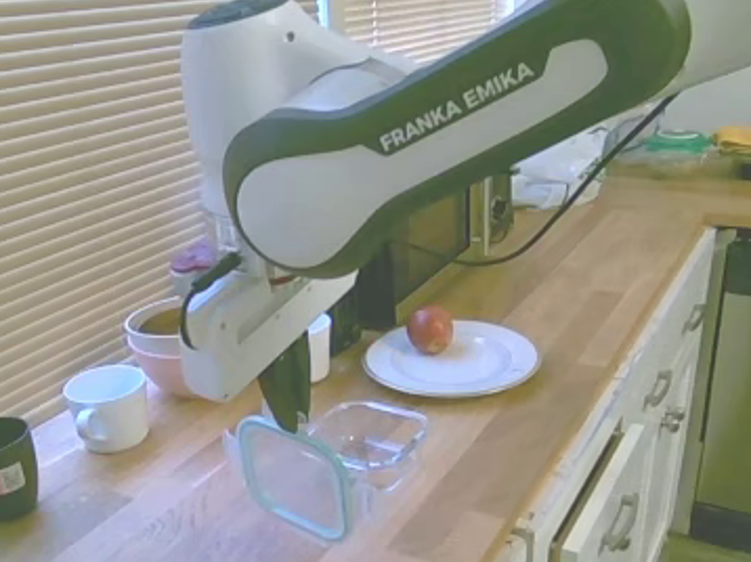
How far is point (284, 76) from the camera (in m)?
0.526
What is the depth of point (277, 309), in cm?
64.0
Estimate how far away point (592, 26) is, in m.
0.368
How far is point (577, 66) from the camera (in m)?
0.379
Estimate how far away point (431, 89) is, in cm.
40.3
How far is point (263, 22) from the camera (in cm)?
50.9
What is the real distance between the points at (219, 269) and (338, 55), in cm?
16.7
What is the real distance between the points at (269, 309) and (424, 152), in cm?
24.4
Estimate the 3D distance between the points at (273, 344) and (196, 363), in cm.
7.0
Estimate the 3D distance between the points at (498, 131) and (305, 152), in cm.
10.1
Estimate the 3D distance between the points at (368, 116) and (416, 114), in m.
0.026
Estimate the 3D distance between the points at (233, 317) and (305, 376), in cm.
14.0
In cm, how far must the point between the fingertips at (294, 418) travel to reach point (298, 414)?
1.9
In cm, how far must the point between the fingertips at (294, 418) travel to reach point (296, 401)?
3.2
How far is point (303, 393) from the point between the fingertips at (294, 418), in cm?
3.3
